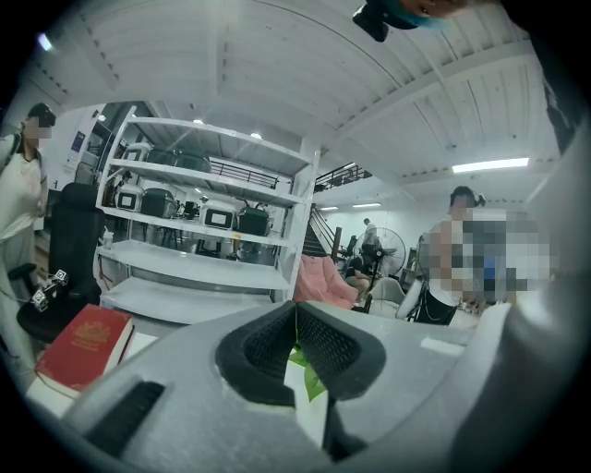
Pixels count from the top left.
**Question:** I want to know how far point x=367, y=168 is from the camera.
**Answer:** 248.4 centimeters.

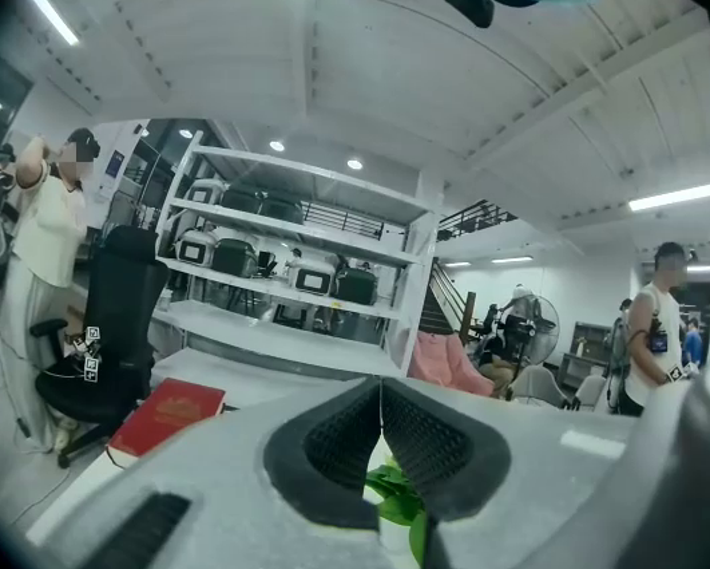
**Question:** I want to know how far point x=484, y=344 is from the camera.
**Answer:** 245.0 centimeters.

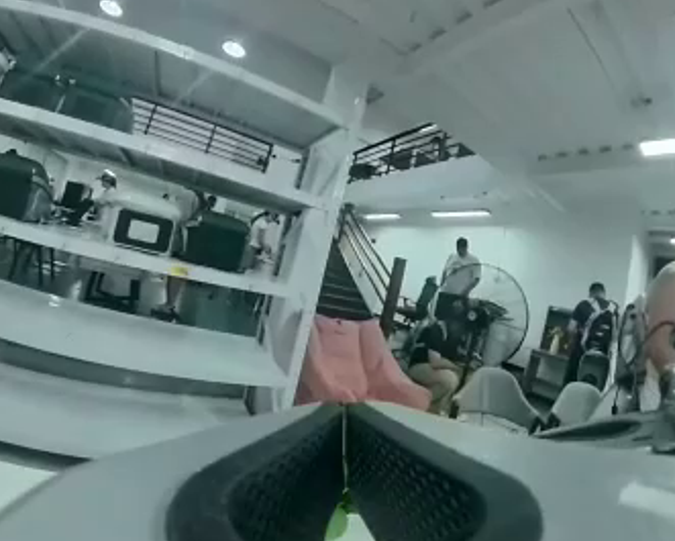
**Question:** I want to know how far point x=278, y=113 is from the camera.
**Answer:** 145.3 centimeters.

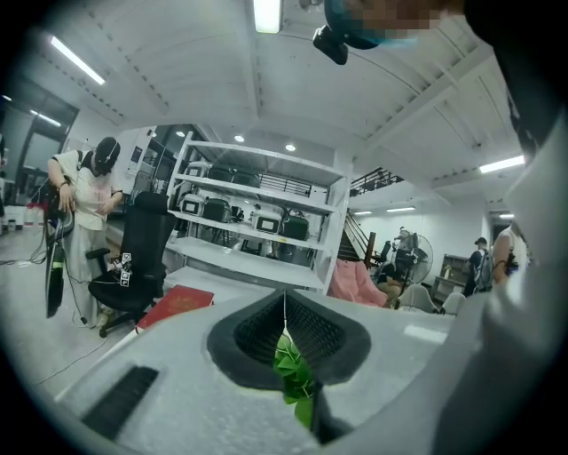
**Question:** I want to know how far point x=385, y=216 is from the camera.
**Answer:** 480.8 centimeters.

